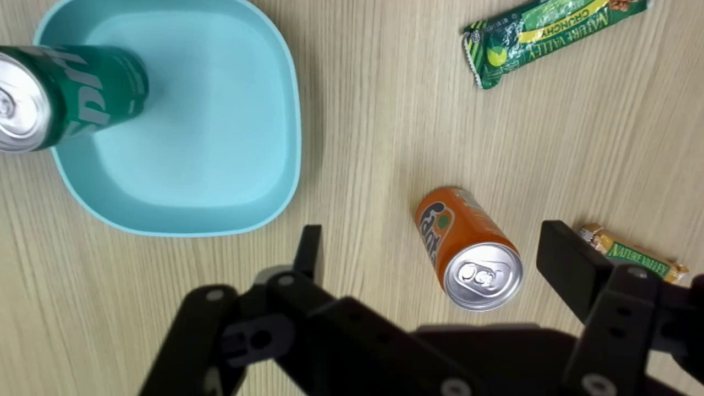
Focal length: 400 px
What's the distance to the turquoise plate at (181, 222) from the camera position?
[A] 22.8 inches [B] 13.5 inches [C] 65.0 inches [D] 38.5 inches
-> [B] 13.5 inches
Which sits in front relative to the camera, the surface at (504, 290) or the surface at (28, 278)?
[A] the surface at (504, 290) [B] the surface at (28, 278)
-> [A] the surface at (504, 290)
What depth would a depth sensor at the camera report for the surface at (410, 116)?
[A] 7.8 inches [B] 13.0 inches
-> [B] 13.0 inches
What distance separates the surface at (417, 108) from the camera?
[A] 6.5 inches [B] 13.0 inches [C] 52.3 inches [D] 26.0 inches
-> [B] 13.0 inches
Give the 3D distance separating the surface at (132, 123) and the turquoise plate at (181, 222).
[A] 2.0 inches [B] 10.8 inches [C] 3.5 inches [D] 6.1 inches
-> [C] 3.5 inches
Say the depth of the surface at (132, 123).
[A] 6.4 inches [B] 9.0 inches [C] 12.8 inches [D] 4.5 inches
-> [C] 12.8 inches
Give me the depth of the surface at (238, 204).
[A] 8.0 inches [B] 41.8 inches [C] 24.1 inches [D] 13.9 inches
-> [D] 13.9 inches
